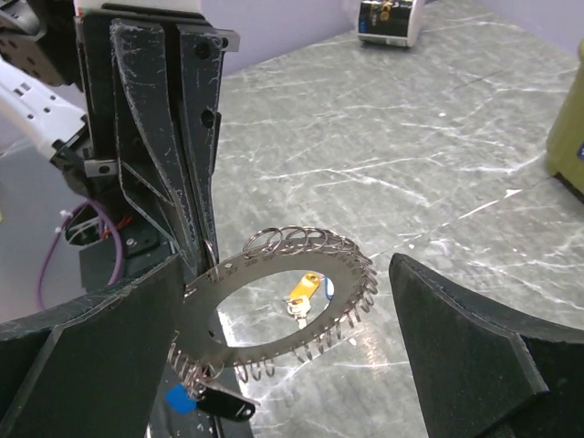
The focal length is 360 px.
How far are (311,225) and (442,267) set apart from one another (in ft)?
0.572

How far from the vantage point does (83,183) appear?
447mm

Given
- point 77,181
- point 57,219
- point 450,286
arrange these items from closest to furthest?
point 450,286 → point 77,181 → point 57,219

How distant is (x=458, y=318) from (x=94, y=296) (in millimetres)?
96

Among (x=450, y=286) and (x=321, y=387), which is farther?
(x=321, y=387)

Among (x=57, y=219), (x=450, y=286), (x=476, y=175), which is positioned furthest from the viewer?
(x=57, y=219)

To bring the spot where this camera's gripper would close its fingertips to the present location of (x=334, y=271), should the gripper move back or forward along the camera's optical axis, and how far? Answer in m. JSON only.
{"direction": "forward", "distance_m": 0.058}

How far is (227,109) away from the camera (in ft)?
2.204

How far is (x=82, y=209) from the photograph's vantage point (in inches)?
22.14

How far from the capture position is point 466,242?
44.6 cm

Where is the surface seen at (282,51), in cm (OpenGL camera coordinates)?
(-3.6, 36.4, -78.4)

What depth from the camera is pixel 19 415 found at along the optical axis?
66 mm

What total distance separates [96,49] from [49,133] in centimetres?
31.6

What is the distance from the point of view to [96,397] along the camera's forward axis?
86 mm

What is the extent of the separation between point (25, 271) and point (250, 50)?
1.887 feet

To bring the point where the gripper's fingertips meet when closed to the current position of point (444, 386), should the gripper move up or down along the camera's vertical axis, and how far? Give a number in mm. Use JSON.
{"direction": "down", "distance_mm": 27}

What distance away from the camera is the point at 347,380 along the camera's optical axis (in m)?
0.374

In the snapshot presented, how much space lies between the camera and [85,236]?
52.8 centimetres

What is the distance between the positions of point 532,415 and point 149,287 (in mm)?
104

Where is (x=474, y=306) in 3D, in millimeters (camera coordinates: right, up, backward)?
(44, -22, -89)

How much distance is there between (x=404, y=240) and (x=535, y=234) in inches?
6.22

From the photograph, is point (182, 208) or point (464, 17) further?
point (464, 17)

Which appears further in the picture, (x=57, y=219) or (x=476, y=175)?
(x=57, y=219)

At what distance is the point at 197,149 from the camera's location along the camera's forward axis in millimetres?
185

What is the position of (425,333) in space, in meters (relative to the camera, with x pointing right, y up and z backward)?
(0.039, -0.035, -0.108)

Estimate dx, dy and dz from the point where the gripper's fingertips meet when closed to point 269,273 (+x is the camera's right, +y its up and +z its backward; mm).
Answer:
(-11, -12, -49)

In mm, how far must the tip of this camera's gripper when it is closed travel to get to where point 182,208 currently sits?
65
